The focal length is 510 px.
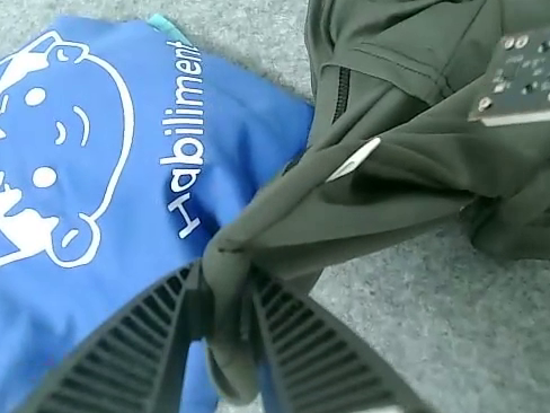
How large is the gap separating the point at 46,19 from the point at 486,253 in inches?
12.67

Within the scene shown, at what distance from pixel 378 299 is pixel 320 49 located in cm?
13.9

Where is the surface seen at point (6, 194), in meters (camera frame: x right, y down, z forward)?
(-0.132, -0.006, 0.245)

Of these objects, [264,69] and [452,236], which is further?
[264,69]

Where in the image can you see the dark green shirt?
(423, 130)

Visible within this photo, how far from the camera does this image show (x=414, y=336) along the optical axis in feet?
0.854

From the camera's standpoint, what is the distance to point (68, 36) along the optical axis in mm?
272

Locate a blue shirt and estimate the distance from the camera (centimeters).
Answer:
[62,242], 24.2 centimeters

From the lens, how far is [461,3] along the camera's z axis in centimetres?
25.1

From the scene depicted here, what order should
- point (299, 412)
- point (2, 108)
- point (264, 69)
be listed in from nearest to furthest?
point (299, 412) < point (2, 108) < point (264, 69)

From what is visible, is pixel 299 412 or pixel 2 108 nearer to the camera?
pixel 299 412

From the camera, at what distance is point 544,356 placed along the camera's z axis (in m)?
0.249

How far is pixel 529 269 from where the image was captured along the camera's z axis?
0.845 ft

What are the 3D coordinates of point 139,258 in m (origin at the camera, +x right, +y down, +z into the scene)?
(-0.063, 0.024, 0.235)

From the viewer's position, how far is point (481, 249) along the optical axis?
26.2 cm

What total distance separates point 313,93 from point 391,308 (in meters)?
0.127

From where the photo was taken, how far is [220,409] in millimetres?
270

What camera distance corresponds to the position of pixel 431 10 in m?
0.249

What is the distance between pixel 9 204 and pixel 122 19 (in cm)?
15.9
